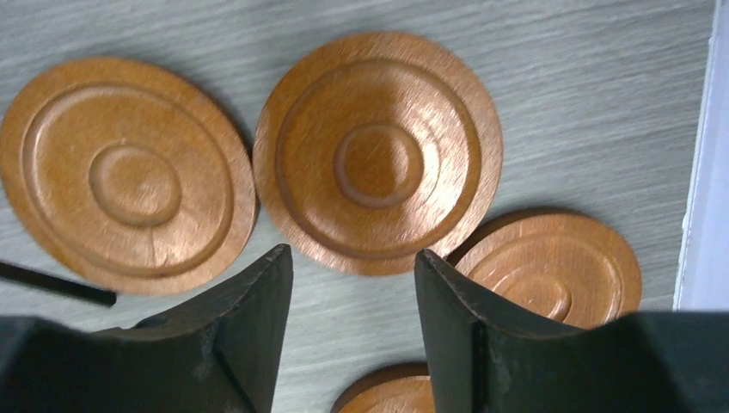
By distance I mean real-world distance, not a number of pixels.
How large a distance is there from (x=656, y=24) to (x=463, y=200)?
0.11 m

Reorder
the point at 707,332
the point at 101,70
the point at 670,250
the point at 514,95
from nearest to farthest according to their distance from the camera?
the point at 707,332, the point at 101,70, the point at 514,95, the point at 670,250

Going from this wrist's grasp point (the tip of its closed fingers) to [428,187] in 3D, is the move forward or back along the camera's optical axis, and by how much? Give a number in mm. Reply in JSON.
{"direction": "forward", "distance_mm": 24}

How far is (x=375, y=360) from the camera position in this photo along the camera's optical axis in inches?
8.53

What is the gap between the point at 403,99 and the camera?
15.9cm

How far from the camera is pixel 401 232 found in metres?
0.18

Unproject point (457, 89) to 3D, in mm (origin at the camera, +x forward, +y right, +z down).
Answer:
(157, 41, -51)

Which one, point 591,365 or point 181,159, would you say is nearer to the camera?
point 591,365

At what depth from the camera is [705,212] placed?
19.5 cm

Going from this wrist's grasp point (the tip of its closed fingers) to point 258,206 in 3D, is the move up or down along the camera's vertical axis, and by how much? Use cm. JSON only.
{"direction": "up", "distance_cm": 2.0}

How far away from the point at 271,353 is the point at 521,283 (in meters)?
0.14

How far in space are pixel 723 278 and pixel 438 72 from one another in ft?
0.68

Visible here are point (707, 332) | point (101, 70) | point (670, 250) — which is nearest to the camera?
point (707, 332)

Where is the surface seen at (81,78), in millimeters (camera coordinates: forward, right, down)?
(147, -112, -53)

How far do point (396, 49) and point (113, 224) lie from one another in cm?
15.2

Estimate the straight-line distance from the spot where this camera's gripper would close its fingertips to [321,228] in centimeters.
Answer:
3.4

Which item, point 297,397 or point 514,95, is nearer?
point 514,95

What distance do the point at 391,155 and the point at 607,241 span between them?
0.12m

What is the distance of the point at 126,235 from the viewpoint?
177mm

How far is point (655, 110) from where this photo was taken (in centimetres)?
17.2

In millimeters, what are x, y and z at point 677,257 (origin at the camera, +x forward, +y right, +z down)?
(202, 174, 26)

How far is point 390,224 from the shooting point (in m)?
0.18

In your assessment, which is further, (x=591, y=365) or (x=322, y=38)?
(x=322, y=38)

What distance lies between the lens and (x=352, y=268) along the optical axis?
18.5cm

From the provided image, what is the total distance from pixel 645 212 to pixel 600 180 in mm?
33

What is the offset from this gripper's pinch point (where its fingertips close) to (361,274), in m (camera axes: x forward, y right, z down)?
(0.037, 0.004, 0.013)

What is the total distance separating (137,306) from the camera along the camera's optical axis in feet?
0.65
